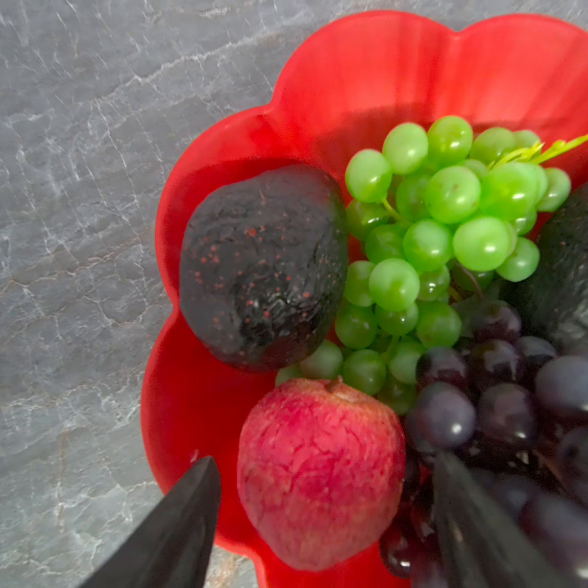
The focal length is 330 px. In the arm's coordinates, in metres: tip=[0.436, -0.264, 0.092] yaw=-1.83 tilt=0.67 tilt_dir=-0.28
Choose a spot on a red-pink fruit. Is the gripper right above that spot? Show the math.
Red-pink fruit: at (321, 473)
Going straight down, the gripper lands at: (314, 480)
Gap right in the image: about 0.002 m
Gap up in the image: about 0.005 m
Image right, in the arm's axes = (cos(yaw), sin(yaw)) = (cos(-1.83), sin(-1.83)) = (-0.256, -0.967)
Image up, in the arm's axes = (-sin(yaw), cos(yaw)) = (0.967, -0.256)
Move = gap right * image right + gap up * image up = 0.002 * (-0.256, -0.967) + 0.005 * (0.967, -0.256) = (0.004, -0.003) m
Target = tip + move = (0.436, -0.264) + (0.004, -0.003) = (0.440, -0.267) m
Length of the move = sqrt(0.004^2 + (-0.003)^2) = 0.005 m
Lined up (within 0.02 m)? 0.005 < 0.02, so yes
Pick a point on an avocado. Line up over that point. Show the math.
Avocado: at (261, 270)
Going straight down, the gripper lands at: (314, 480)
Gap right in the image: about -0.015 m
Gap up in the image: about 0.055 m
Image right, in the arm's axes = (cos(yaw), sin(yaw)) = (cos(-1.83), sin(-1.83)) = (-0.256, -0.967)
Image up, in the arm's axes = (-sin(yaw), cos(yaw)) = (0.967, -0.256)
Move = gap right * image right + gap up * image up = -0.015 * (-0.256, -0.967) + 0.055 * (0.967, -0.256) = (0.057, 0.000) m
Target = tip + move = (0.436, -0.264) + (0.057, 0.000) = (0.493, -0.264) m
Length of the move = sqrt(0.057^2 + 0.000^2) = 0.057 m
Lined up to begin with (within 0.02 m)? 0.057 >= 0.02, so no
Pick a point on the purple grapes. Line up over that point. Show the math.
Purple grapes: at (581, 432)
Going straight down, the gripper lands at: (314, 480)
Gap right in the image: about 0.066 m
Gap up in the image: about 0.015 m
Image right, in the arm's axes = (cos(yaw), sin(yaw)) = (cos(-1.83), sin(-1.83)) = (-0.256, -0.967)
Image up, in the arm's axes = (-sin(yaw), cos(yaw)) = (0.967, -0.256)
Move = gap right * image right + gap up * image up = 0.066 * (-0.256, -0.967) + 0.015 * (0.967, -0.256) = (-0.002, -0.068) m
Target = tip + move = (0.436, -0.264) + (-0.002, -0.068) = (0.434, -0.332) m
Length of the move = sqrt((-0.002)^2 + (-0.068)^2) = 0.068 m
Lined up to begin with (within 0.02 m)? 0.068 >= 0.02, so no
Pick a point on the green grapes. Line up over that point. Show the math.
Green grapes: at (444, 218)
Going straight down, the gripper lands at: (314, 480)
Gap right in the image: about 0.047 m
Gap up in the image: about 0.078 m
Image right, in the arm's axes = (cos(yaw), sin(yaw)) = (cos(-1.83), sin(-1.83)) = (-0.256, -0.967)
Image up, in the arm's axes = (-sin(yaw), cos(yaw)) = (0.967, -0.256)
Move = gap right * image right + gap up * image up = 0.047 * (-0.256, -0.967) + 0.078 * (0.967, -0.256) = (0.063, -0.065) m
Target = tip + move = (0.436, -0.264) + (0.063, -0.065) = (0.499, -0.329) m
Length of the move = sqrt(0.063^2 + (-0.065)^2) = 0.091 m
Lined up to begin with (within 0.02 m)? 0.091 >= 0.02, so no
